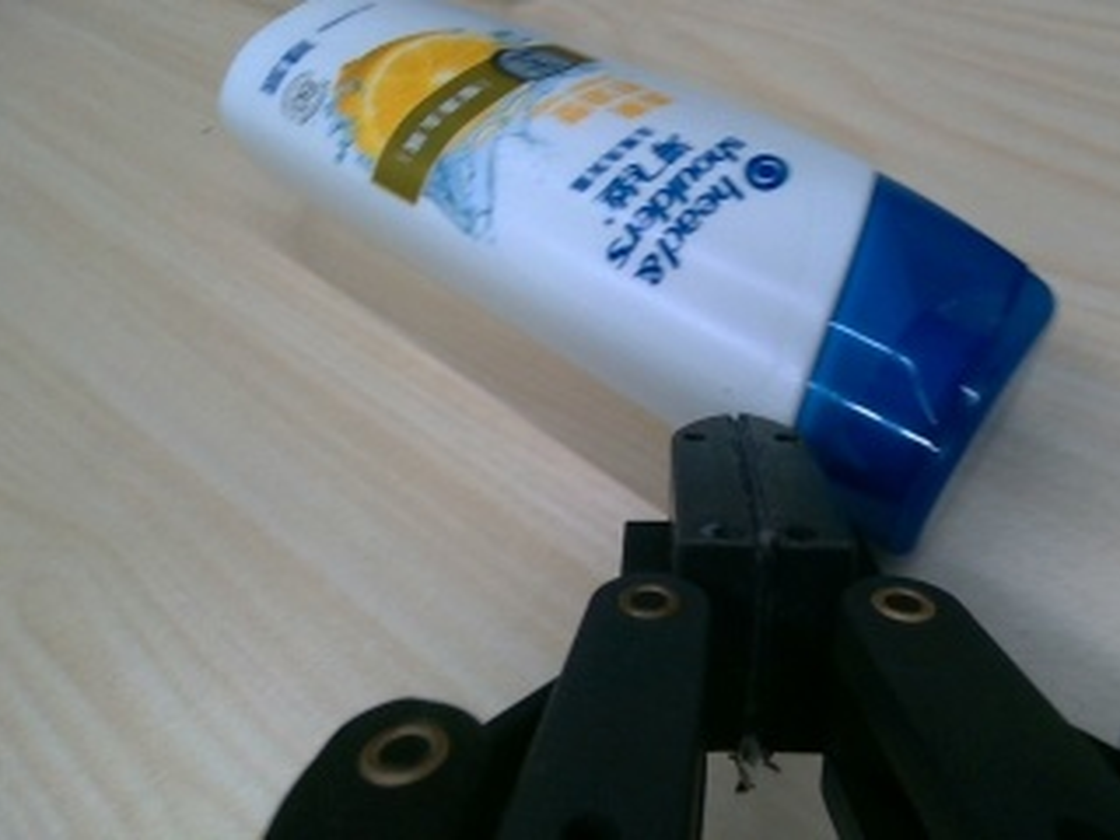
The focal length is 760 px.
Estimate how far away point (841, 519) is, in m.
0.077
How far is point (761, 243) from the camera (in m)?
0.113
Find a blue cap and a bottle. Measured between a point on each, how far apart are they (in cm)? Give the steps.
Blue cap: at (943, 309), depth ≈ 10.6 cm
Bottle: at (754, 285), depth ≈ 11.3 cm
Difference across the image ≈ 2.6 cm
Depth difference = 11.3 - 10.6 = 0.7 cm
Distance = √(difference across the image² + depth difference²) = √(2.6² + 0.7²) = 2.7 cm
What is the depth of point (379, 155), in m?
0.142
